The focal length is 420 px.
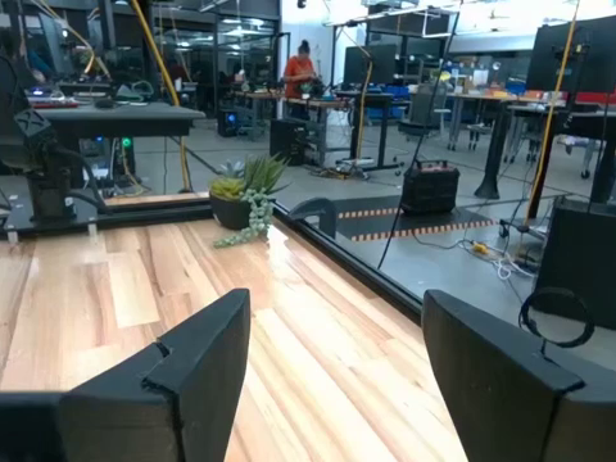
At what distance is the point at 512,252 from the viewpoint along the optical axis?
2712 millimetres

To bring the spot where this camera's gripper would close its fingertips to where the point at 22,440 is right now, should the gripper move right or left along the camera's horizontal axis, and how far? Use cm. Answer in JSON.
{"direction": "left", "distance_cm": 3.3}

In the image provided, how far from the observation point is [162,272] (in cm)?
54.6

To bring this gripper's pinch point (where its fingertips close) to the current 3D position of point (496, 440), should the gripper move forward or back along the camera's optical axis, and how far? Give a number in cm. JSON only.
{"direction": "back", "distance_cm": 3.6}

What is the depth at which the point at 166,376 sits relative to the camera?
0.060 m

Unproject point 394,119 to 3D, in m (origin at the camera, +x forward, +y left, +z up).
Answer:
(4.868, -1.019, 1.305)

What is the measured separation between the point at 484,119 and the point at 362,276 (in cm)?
449.7

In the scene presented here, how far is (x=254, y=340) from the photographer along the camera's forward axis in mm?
417

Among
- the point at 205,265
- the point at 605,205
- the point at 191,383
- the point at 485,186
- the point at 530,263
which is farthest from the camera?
the point at 485,186

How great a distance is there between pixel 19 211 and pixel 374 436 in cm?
65.1

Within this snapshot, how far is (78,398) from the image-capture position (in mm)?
37

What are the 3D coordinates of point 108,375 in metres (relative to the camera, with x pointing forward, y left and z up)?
(0.061, 0.030, -0.022)

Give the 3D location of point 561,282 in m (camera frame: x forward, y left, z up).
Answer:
(1.927, -1.186, -0.243)

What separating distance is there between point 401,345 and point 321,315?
0.096 m

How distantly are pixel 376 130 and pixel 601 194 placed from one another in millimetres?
3076

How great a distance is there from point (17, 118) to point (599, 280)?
7.196 ft

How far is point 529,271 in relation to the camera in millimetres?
2457

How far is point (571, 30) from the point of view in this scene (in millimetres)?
2242

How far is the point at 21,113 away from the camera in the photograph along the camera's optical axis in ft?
1.871

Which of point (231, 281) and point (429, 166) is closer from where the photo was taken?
point (231, 281)

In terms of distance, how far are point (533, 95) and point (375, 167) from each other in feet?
6.735

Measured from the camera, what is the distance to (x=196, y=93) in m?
4.932

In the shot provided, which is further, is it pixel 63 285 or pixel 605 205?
pixel 605 205

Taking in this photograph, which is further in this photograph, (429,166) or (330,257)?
(429,166)

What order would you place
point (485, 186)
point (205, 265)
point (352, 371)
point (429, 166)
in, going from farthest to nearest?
point (485, 186), point (429, 166), point (205, 265), point (352, 371)

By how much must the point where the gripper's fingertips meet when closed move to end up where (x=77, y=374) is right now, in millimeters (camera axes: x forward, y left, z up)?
(246, 210, -106)

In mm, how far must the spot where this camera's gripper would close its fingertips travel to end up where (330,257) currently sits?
514
